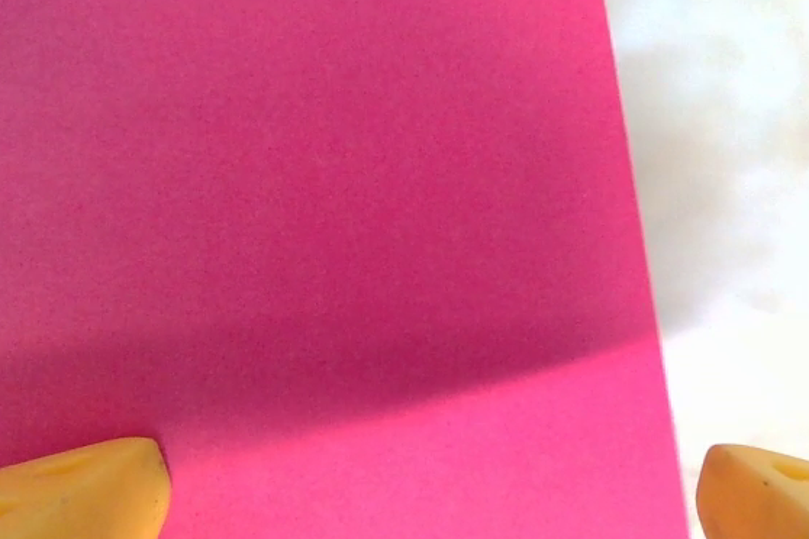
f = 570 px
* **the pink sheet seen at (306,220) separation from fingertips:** 4.5 centimetres.
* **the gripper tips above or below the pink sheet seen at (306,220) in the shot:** Below.
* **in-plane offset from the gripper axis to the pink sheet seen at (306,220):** 2.0 centimetres to the left, 3.8 centimetres up.
